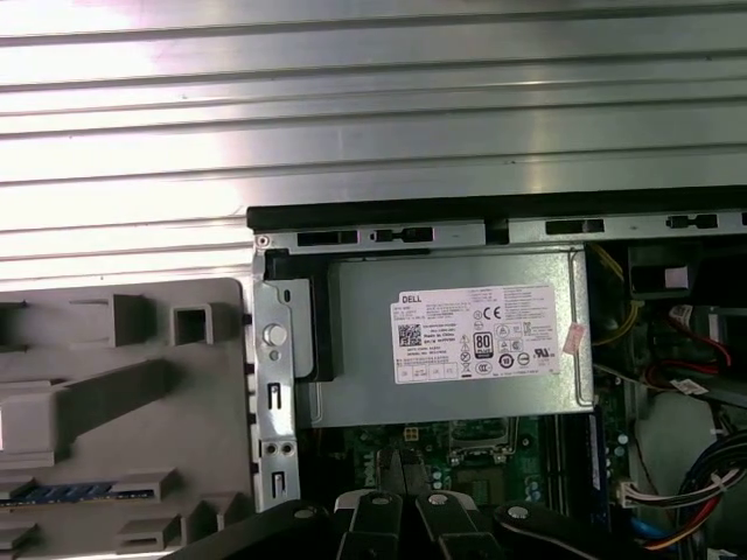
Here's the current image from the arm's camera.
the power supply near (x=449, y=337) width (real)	3.3 inches
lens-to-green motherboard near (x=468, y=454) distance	13.8 inches
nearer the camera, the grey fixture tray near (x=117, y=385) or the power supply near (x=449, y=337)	The power supply
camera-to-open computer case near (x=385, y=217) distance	8.1 inches
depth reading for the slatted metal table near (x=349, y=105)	15.0 inches
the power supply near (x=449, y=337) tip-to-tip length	4.8 inches
